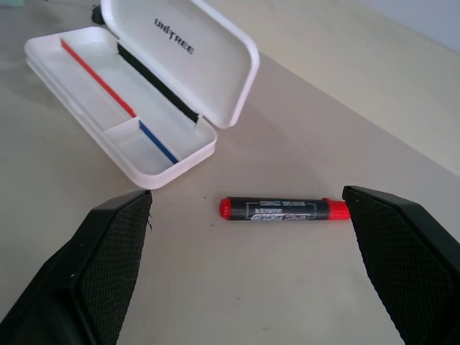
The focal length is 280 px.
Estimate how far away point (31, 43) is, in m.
0.269
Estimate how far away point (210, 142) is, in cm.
27.7
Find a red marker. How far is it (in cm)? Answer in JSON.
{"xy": [284, 209], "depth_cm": 24.6}
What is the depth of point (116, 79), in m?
0.292
